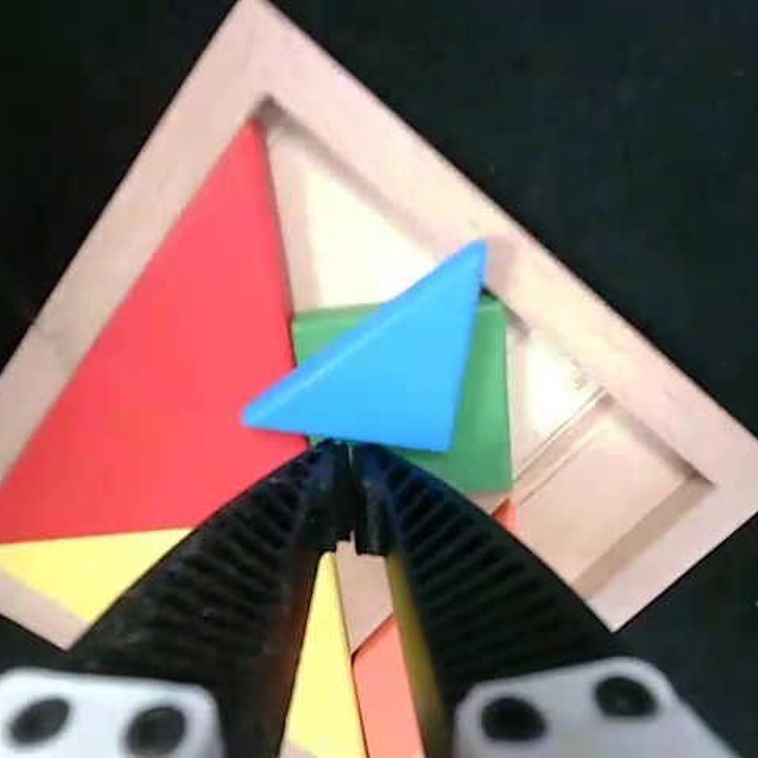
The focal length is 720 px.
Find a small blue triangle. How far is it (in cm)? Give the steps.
Pixel: (382, 386)
Edges: (358, 326), (447, 449)
Size in the image = sqrt((447 - 358)**2 + (449 - 326)**2) = 152 px
Actual size ~ 2.7 cm
Distance from the camera = focal length * actual size / size in the image = 720 * 2.7 / 152 = 12.8 cm
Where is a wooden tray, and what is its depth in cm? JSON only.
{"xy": [638, 474], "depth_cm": 14.0}
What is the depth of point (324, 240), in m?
0.12
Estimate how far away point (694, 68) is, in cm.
11.6
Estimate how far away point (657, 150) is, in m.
0.12
